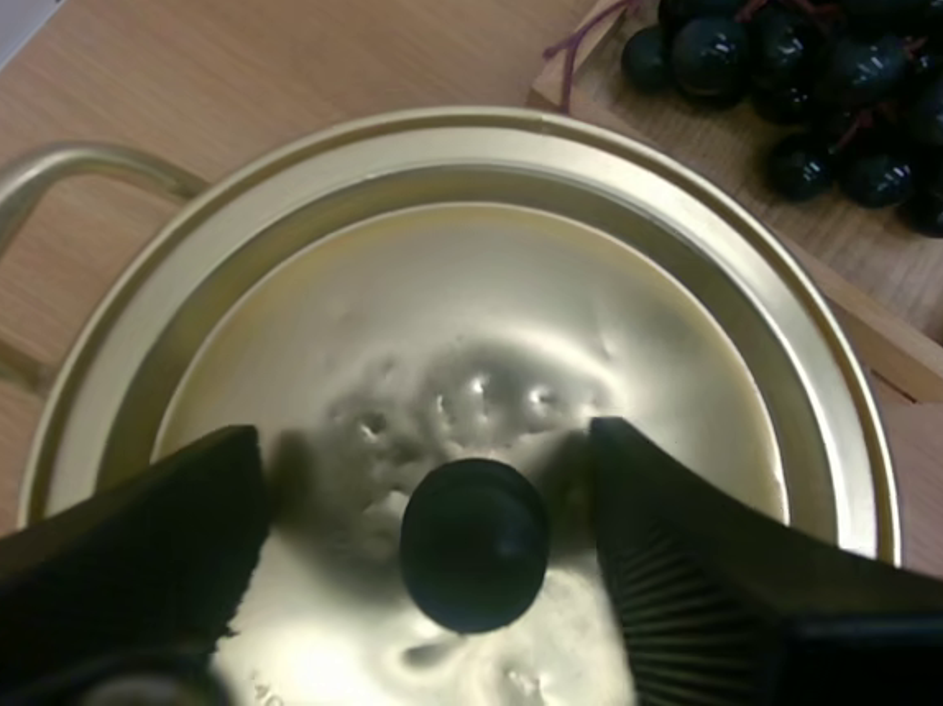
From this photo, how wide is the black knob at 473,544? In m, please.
About 0.024 m across.
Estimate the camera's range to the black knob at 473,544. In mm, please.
The depth is 97 mm.
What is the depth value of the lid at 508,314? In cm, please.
It's 13.1 cm away.
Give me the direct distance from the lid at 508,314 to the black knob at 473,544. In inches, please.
Estimated: 1.9 in.
